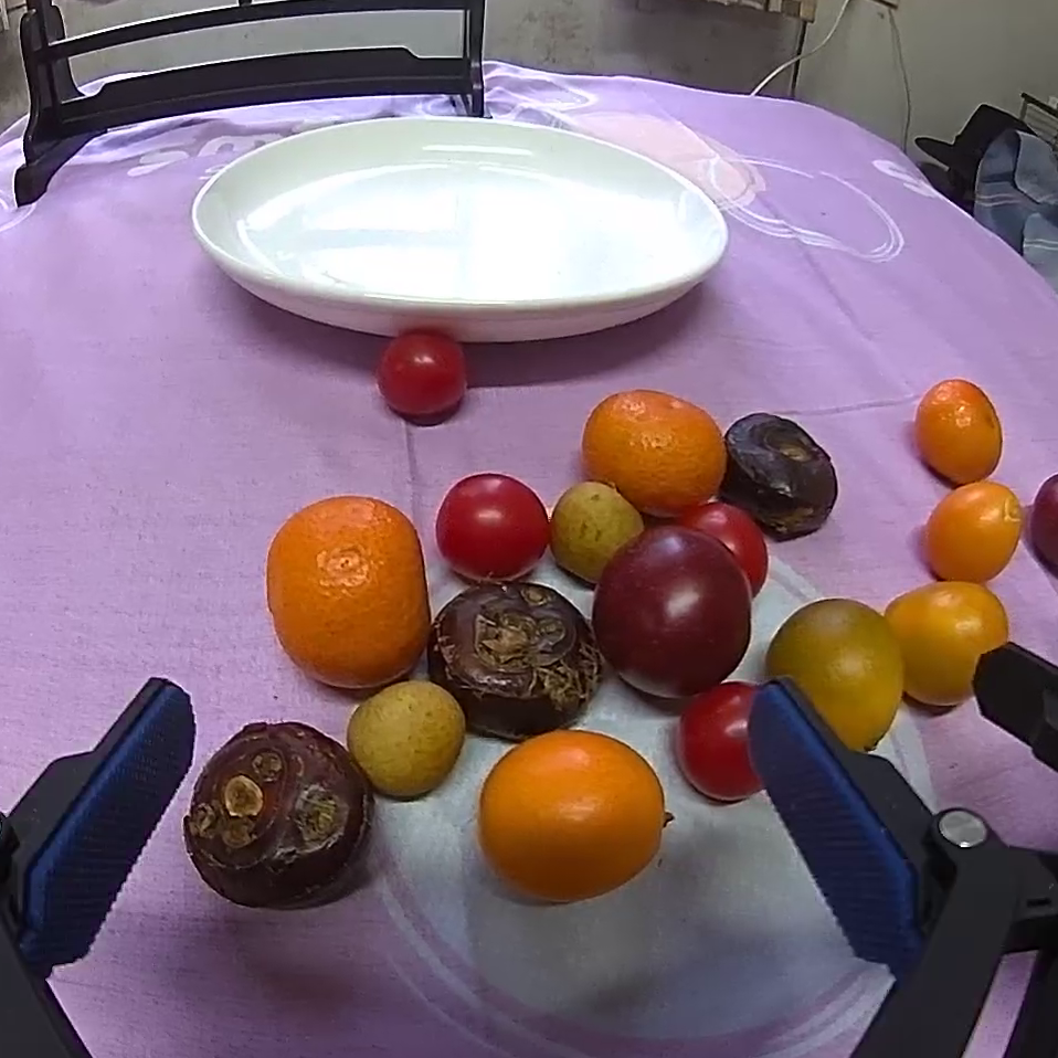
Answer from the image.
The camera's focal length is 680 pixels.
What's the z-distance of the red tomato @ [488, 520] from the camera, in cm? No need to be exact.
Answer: About 18 cm
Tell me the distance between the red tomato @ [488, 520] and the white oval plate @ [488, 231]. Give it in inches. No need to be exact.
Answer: About 8 in
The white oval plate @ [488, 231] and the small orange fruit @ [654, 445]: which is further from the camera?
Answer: The white oval plate
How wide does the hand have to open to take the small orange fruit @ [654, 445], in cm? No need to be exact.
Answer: About 4 cm
